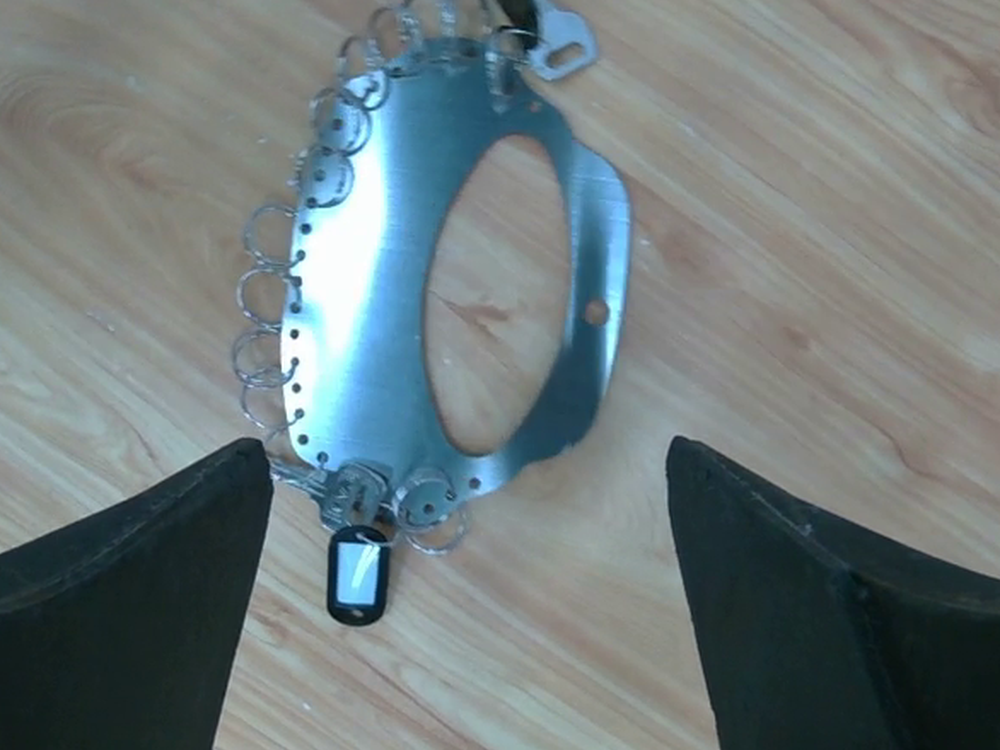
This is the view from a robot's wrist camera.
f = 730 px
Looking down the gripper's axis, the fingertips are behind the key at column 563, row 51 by 0.163 meters.
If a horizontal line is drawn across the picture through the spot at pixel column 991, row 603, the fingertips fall above it.
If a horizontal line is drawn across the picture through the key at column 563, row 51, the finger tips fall below it.
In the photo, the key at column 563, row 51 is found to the right of the gripper.
